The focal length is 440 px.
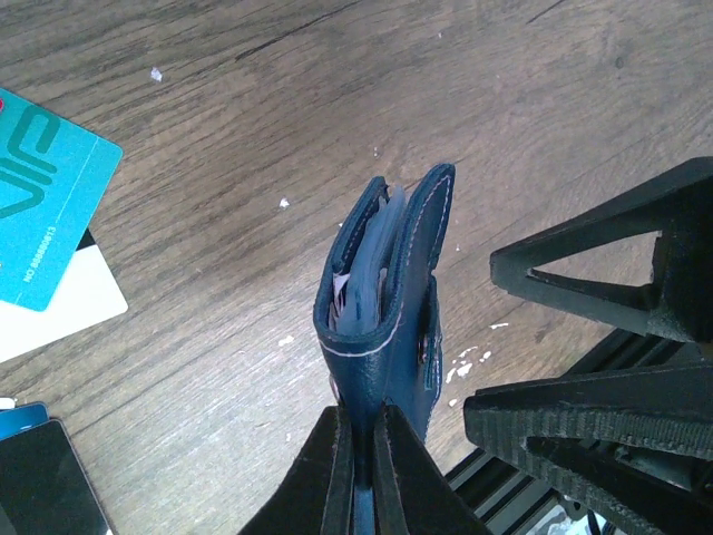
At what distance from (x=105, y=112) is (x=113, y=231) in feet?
0.18

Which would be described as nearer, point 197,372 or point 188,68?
point 188,68

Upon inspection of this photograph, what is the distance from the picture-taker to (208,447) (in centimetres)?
24.4

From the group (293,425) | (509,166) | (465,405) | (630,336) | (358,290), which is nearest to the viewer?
(358,290)

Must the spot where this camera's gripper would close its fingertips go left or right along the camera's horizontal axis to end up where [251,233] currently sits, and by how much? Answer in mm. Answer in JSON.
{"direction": "left", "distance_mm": 60}

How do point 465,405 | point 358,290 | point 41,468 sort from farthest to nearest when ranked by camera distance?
point 41,468, point 465,405, point 358,290

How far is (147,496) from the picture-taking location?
9.24 inches

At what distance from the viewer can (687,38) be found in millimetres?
343

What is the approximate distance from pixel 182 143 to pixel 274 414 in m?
0.16

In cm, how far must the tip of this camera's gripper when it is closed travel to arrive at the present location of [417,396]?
2.9

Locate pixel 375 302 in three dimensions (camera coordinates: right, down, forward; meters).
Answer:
(0.003, 0.006, 0.083)

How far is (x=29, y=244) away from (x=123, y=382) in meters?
0.08

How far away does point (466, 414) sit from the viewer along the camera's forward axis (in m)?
0.11

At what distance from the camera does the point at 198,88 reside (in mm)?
214

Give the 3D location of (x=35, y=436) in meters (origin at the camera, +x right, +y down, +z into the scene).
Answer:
(-0.156, 0.079, 0.207)

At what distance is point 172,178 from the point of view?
0.22 m

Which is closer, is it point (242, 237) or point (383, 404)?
point (383, 404)

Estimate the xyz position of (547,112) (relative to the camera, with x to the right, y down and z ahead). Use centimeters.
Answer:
(12.9, -11.0, 30.0)

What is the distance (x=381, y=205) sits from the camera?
0.364 feet

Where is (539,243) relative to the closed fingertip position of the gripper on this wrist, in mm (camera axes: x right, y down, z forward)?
(64, -45, 62)

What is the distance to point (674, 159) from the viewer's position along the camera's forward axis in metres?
0.36

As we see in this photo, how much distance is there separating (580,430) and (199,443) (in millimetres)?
210

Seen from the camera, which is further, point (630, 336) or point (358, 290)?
point (630, 336)

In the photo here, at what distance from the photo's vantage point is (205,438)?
0.795 feet

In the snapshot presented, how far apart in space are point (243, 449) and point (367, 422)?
202 millimetres

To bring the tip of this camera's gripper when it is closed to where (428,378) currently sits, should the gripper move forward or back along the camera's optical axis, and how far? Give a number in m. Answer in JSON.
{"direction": "forward", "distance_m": 0.031}

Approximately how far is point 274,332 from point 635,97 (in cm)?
32.1
